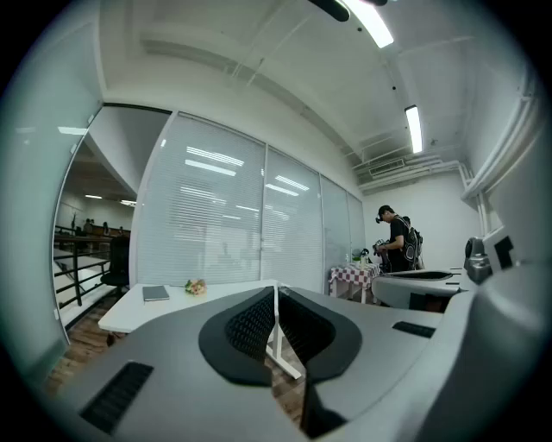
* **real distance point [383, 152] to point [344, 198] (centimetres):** 193.3
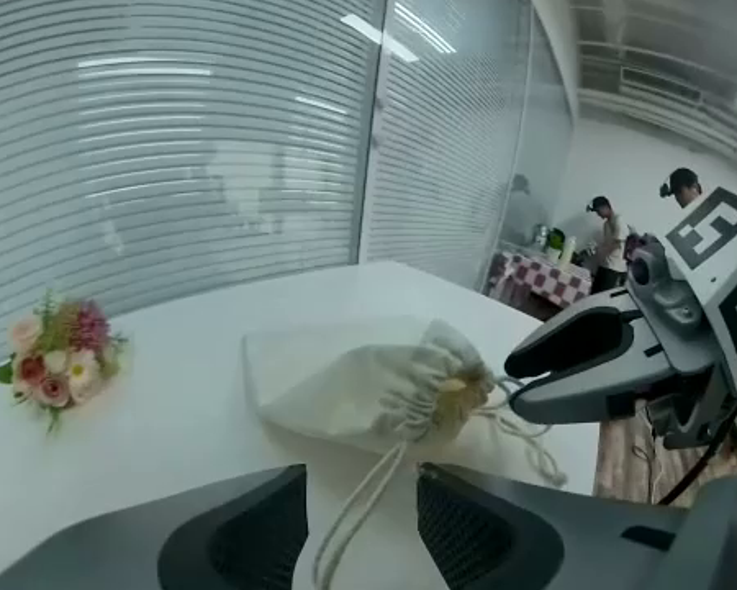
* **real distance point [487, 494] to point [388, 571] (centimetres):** 11.3
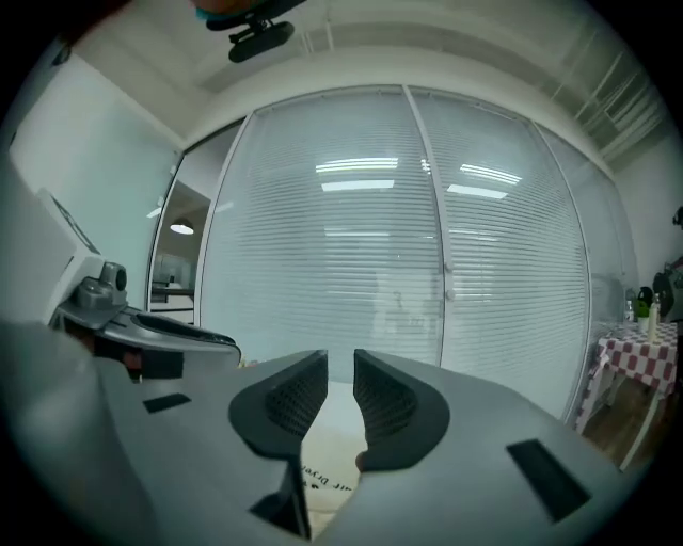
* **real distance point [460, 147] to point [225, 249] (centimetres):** 124.4
